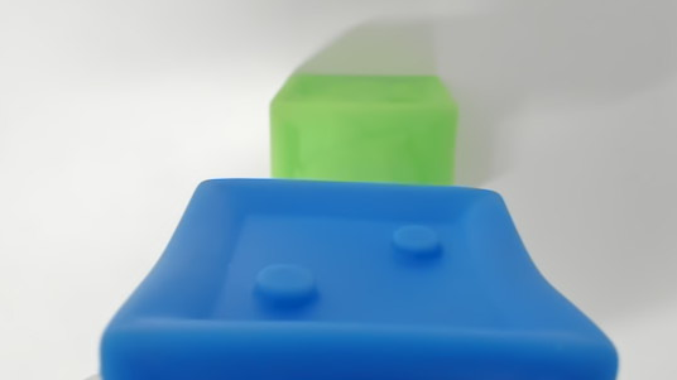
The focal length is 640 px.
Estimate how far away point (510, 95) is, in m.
0.231
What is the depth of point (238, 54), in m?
0.227
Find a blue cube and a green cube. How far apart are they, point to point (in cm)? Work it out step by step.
Blue cube: pixel (412, 369), depth ≈ 7.0 cm
Green cube: pixel (382, 129), depth ≈ 18.3 cm
Difference in the image plane ≈ 3.3 cm
Depth difference = 18.3 - 7.0 = 11.3 cm
Straight-line distance = √(difference in the image plane² + depth difference²) = √(3.3² + 11.3²) = 11.8 cm
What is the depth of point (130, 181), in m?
0.241
